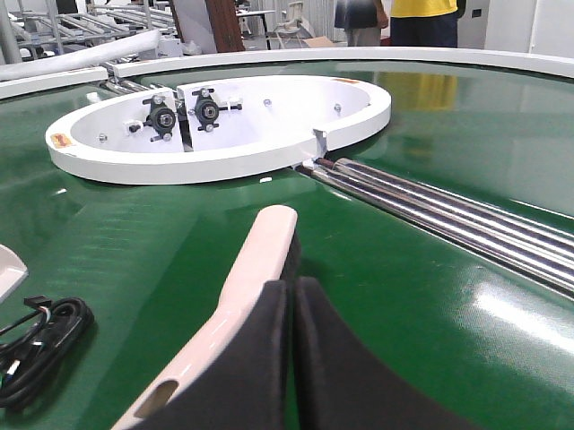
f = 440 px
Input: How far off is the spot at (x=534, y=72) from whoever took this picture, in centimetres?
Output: The distance from the camera to the spot at (x=534, y=72) is 115.5 centimetres.
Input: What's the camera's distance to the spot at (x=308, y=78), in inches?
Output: From the lens, the spot at (x=308, y=78) is about 42.3 inches away.
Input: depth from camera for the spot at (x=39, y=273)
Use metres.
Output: The camera is separated from the spot at (x=39, y=273) by 0.444 metres.
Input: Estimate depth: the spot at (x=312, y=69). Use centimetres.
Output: The spot at (x=312, y=69) has a depth from the camera of 142.0 centimetres.
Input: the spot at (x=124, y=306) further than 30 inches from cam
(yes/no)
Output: No
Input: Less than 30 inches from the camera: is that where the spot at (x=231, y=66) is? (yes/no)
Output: No
